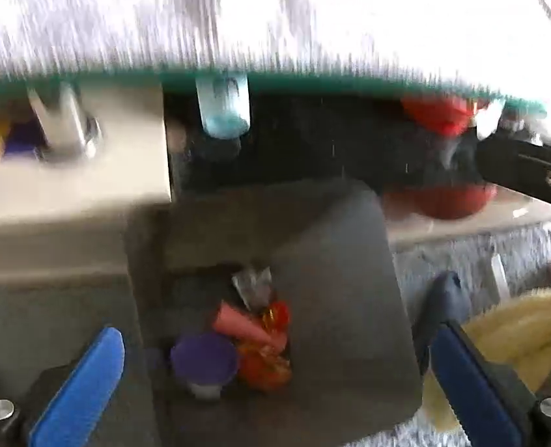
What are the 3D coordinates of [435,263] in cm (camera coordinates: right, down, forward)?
(24.9, 6.4, 59.0)

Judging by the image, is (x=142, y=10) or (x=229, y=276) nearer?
(x=142, y=10)

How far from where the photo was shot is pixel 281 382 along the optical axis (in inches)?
17.39

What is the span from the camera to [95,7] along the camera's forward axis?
126mm

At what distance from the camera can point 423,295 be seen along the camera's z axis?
0.57m

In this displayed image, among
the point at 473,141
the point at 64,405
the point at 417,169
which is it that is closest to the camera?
the point at 64,405

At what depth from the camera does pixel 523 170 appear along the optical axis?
0.400 feet

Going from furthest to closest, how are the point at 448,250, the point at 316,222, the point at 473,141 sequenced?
the point at 448,250
the point at 473,141
the point at 316,222

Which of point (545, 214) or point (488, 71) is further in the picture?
point (545, 214)

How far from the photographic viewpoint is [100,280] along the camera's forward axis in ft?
1.43

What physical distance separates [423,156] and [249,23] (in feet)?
0.95

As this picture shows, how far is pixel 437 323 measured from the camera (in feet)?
1.71

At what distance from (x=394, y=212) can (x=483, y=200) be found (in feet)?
0.39

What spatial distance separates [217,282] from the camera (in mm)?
470

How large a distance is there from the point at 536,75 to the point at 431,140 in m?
0.20

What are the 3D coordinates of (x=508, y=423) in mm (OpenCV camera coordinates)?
(50, 44, 68)

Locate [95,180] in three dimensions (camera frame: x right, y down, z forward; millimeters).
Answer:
(-131, -31, 269)

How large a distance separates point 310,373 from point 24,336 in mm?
345

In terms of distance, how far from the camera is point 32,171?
25.5 cm

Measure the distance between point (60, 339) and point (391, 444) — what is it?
1.474 feet

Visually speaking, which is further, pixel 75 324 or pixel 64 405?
pixel 75 324

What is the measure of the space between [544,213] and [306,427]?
27.19 inches

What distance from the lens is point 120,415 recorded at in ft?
1.33
